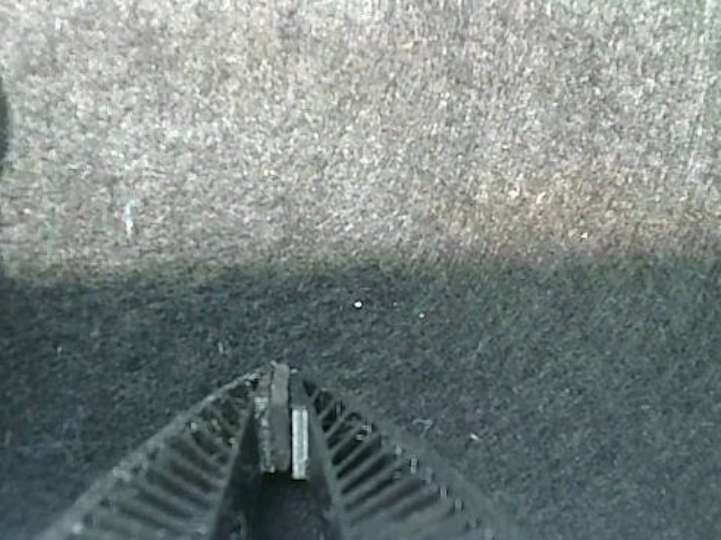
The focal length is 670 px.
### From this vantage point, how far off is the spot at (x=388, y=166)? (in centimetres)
12.8 cm

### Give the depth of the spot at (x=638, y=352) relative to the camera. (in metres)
0.138 m

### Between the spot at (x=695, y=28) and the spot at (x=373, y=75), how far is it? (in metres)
0.065 m

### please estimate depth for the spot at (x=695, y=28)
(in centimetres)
13.6 cm

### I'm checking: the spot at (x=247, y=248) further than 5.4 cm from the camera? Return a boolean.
True

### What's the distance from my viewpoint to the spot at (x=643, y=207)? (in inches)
5.4 in

